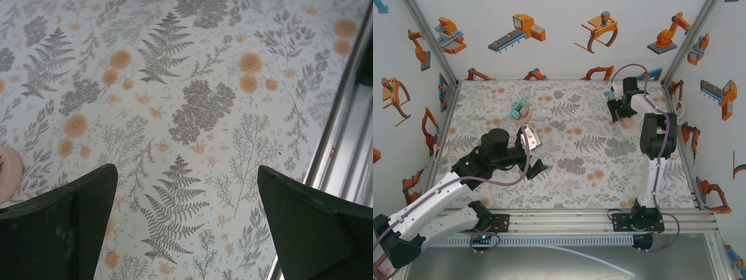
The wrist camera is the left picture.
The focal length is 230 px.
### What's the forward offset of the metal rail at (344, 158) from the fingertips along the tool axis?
Looking down the gripper's axis, the fingertips are behind the metal rail at (344, 158) by 12.3 centimeters.

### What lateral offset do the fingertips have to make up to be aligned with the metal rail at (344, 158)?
Seen from the wrist camera, the metal rail at (344, 158) is offset from the fingertips by 24.1 centimeters right.

